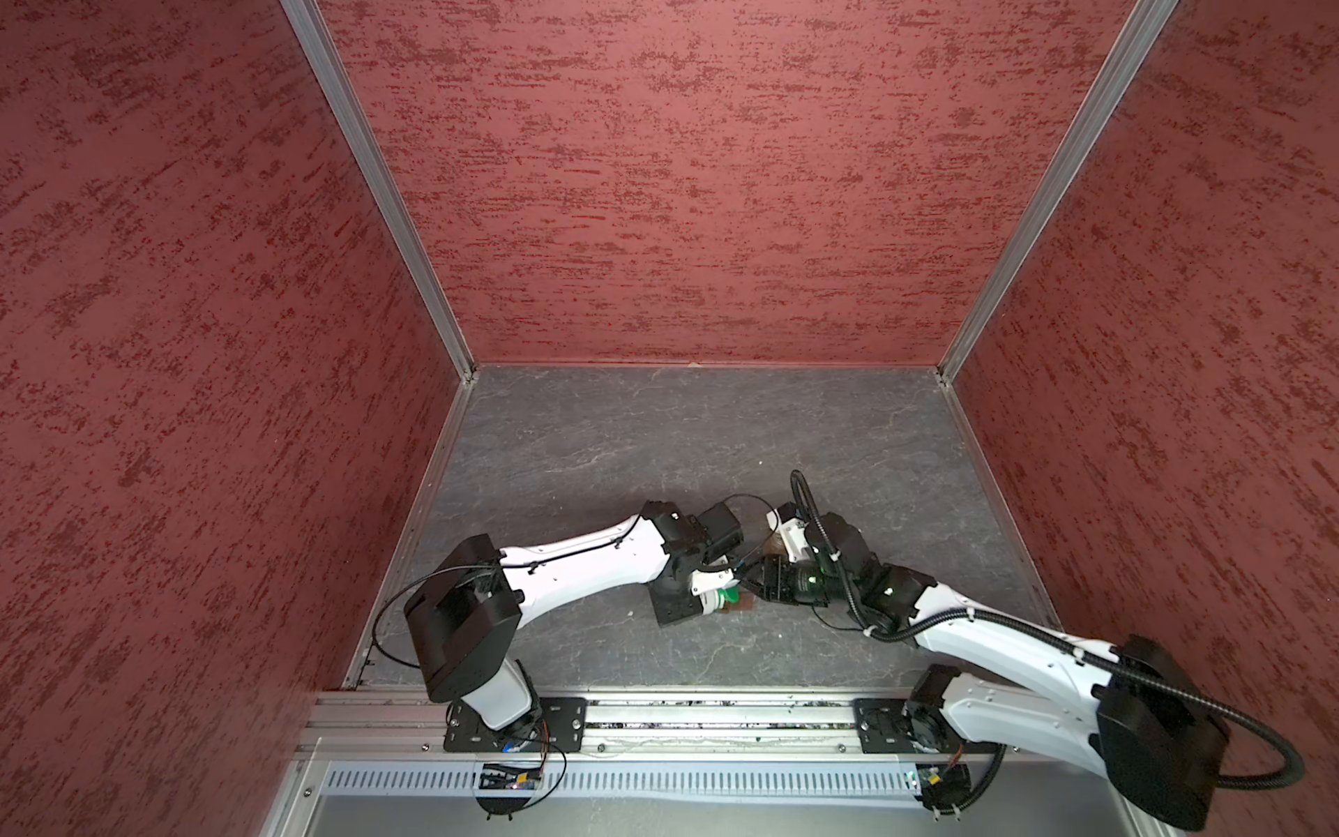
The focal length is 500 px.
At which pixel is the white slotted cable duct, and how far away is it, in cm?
(445, 782), 72.1 cm
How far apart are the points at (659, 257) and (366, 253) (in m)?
0.532
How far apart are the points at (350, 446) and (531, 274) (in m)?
0.477
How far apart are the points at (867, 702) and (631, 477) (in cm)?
57.0
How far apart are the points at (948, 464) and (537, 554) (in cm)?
90.8
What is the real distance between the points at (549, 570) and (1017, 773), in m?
0.740
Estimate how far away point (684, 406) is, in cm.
116.8
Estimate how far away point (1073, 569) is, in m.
0.875
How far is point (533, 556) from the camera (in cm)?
48.3
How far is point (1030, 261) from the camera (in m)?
0.988
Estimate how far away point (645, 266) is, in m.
1.047
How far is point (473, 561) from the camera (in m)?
0.456
